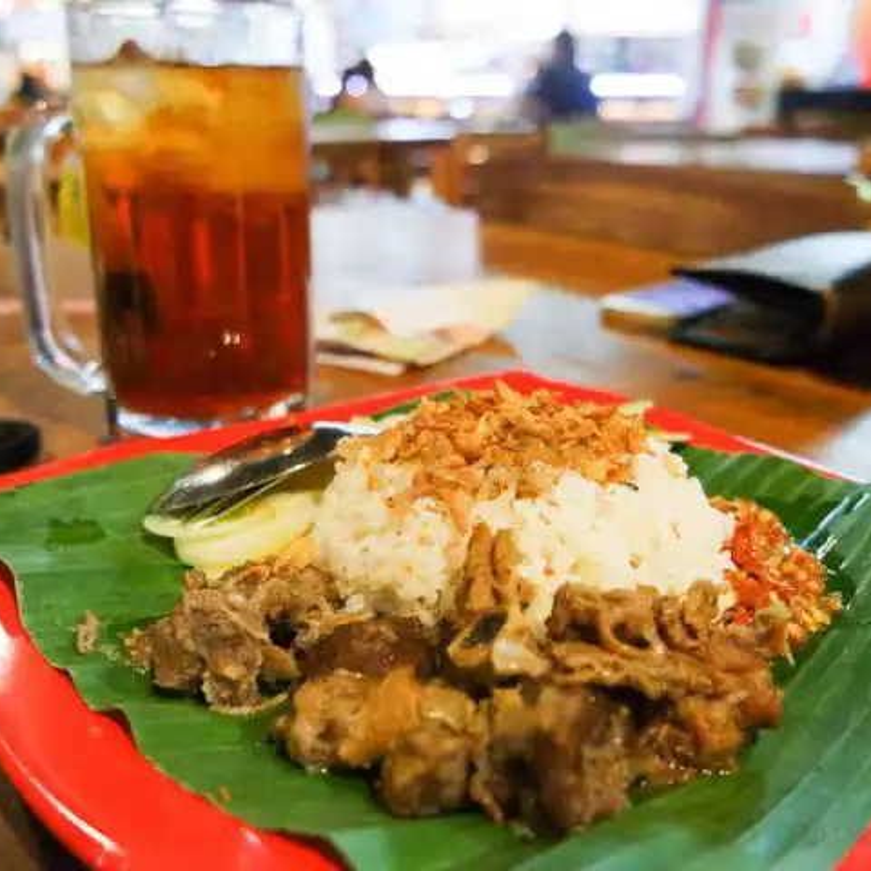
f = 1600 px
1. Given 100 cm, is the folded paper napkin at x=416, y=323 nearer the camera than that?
Yes
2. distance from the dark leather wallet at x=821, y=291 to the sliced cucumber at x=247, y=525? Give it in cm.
About 30.7 cm
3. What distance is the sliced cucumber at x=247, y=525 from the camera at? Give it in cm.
About 49.6 cm
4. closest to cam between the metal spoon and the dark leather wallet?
The metal spoon
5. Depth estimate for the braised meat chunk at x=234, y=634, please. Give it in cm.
About 41.7 cm
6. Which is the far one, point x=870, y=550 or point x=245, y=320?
Point x=245, y=320
